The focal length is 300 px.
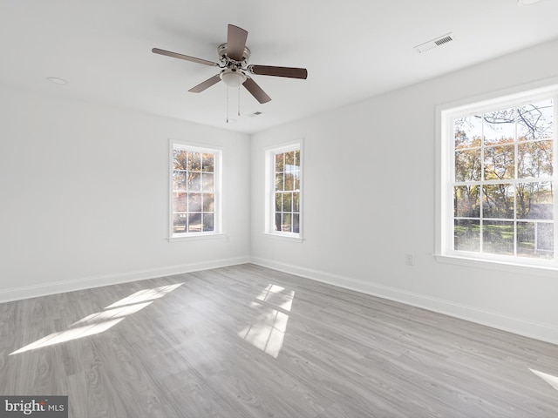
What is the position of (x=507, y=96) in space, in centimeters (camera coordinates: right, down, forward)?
(235, -116, 306)

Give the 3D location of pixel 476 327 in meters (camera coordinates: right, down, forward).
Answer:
(2.05, 1.23, 3.08)

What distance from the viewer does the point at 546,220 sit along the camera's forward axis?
294cm

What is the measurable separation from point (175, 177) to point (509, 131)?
4958 millimetres

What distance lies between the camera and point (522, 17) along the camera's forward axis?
2.43 meters

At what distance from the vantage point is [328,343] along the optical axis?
2.72 metres

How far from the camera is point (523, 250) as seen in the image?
3064 millimetres

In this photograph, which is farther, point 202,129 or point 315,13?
point 202,129

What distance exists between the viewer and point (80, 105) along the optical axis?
4395 mm

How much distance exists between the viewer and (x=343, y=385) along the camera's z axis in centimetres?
211

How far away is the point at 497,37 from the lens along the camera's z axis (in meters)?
2.70

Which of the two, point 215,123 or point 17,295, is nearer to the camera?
point 17,295

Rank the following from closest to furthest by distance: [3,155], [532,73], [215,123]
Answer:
1. [532,73]
2. [3,155]
3. [215,123]

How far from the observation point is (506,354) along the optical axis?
8.32 feet

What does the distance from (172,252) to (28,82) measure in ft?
10.3

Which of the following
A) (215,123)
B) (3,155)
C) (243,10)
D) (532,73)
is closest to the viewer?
(243,10)

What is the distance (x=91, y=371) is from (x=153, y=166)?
3533 millimetres

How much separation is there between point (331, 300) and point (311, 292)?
408 millimetres

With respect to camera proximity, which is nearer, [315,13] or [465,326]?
[315,13]

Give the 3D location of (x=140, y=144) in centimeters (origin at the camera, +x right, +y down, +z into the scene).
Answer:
(-231, -107, 496)

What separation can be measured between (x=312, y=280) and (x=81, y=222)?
3673mm

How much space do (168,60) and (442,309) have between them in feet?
13.6

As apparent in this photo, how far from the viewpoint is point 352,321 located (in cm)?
323
